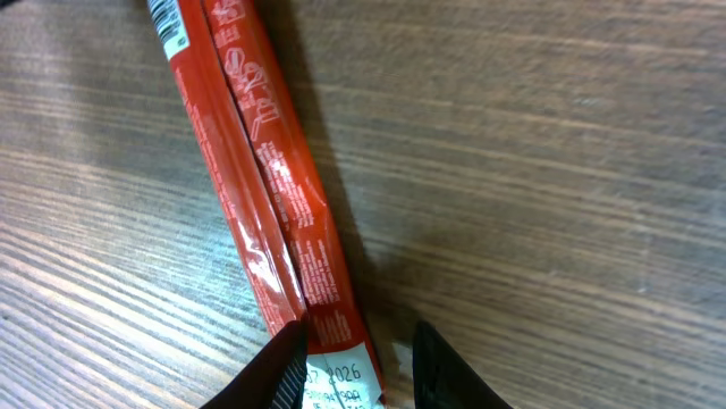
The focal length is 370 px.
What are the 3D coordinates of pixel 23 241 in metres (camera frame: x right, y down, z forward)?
(-0.138, 0.016, 0.149)

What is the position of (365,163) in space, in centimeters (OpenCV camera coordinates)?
(0.2, -1.0, 9.1)

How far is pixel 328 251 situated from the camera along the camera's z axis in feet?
0.300

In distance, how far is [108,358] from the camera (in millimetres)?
146

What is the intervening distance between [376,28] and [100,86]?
0.092 meters

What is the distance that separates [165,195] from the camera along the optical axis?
0.382 ft

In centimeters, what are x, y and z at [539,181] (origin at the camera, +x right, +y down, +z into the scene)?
(3.9, -0.5, 7.9)

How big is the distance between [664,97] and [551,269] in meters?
0.040

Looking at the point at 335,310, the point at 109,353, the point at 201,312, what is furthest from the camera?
the point at 109,353

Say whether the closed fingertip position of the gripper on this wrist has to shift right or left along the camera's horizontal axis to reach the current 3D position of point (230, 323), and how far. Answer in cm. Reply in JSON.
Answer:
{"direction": "left", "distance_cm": 4.2}

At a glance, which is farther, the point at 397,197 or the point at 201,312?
the point at 201,312

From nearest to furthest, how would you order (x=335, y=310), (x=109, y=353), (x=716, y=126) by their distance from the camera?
1. (x=716, y=126)
2. (x=335, y=310)
3. (x=109, y=353)

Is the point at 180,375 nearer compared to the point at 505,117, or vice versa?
the point at 505,117

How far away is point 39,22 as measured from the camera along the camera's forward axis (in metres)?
0.119

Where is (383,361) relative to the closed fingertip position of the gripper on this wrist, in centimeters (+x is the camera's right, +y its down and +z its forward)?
(0.7, 0.9, 0.7)

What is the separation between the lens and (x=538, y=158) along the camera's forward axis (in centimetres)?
7.8

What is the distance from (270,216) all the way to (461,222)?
1.80 inches

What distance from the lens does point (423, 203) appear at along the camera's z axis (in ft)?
0.290

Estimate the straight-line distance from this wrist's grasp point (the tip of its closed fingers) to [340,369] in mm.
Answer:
10

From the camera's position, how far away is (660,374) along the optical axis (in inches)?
3.10

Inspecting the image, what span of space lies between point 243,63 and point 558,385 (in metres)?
0.107

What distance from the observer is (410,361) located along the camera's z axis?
9.9cm

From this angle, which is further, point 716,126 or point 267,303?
point 267,303

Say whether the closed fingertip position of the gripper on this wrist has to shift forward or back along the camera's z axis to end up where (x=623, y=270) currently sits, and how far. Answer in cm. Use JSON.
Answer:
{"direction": "back", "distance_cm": 1.8}

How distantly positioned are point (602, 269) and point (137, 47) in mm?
135

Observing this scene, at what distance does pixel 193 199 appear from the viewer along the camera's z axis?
113mm

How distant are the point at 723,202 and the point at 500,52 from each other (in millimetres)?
50
